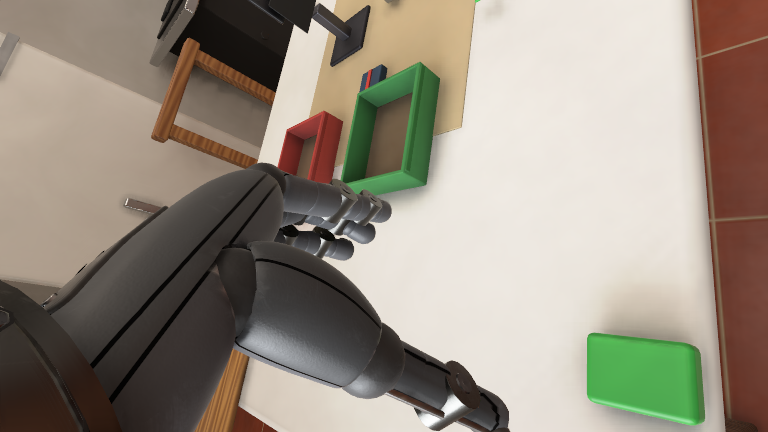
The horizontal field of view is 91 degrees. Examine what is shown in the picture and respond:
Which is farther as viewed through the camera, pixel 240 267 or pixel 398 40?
pixel 398 40

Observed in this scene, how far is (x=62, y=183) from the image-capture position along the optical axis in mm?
1366

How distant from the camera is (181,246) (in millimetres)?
72

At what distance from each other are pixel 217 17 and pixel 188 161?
0.813 metres

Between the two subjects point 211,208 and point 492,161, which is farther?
point 492,161

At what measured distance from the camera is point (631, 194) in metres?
0.312

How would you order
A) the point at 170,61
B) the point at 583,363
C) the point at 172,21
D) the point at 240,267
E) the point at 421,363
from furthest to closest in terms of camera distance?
the point at 170,61, the point at 172,21, the point at 583,363, the point at 421,363, the point at 240,267

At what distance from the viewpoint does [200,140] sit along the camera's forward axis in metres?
1.510

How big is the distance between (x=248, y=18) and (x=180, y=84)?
0.784 m

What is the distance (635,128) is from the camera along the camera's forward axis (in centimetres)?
32.5

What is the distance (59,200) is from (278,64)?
51.90 inches

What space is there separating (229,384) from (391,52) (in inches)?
25.21

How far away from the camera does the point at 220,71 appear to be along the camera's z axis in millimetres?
1592

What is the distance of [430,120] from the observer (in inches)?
19.84

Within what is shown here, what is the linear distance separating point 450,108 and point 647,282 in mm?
303

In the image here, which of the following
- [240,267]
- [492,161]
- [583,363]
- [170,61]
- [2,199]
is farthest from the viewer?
[170,61]

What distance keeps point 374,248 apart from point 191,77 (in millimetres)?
2501

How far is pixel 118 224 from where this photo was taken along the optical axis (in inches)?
57.85

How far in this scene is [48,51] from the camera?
1997mm

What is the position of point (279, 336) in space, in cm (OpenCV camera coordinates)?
(-2.1, 2.4, 7.7)

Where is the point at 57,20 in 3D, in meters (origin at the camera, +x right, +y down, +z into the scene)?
(-1.741, -1.042, 2.034)

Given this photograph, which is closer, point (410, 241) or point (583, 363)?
point (583, 363)

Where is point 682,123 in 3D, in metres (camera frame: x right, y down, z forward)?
(0.237, -0.073, 0.303)
